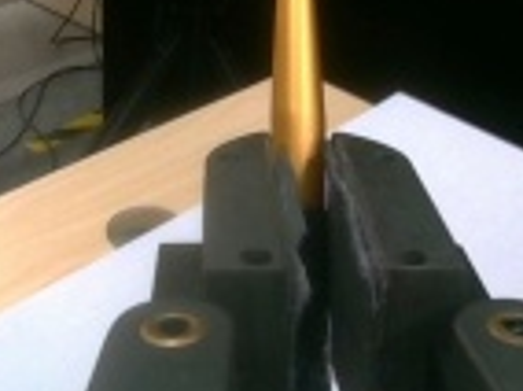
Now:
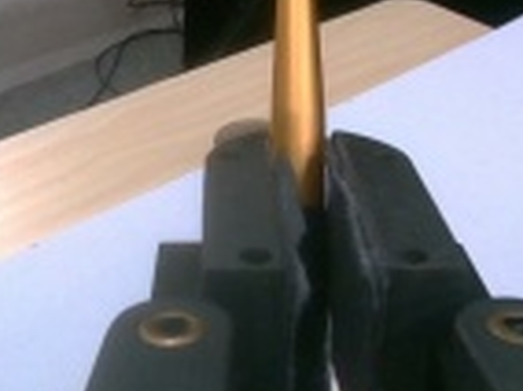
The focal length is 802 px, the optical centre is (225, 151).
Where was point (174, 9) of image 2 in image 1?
[96, 46]
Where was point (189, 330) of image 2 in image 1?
on the gripper
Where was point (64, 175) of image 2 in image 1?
out of view
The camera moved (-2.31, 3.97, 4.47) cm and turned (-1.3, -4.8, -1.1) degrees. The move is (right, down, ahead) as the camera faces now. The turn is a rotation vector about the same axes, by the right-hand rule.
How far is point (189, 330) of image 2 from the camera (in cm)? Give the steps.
Match in image 1: it moves with the camera, so can't triangulate
Estimated depth ≈ 7.1 cm
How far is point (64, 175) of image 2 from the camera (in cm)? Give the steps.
Match in image 1: out of view, so can't triangulate
Estimated depth ≈ 39.9 cm
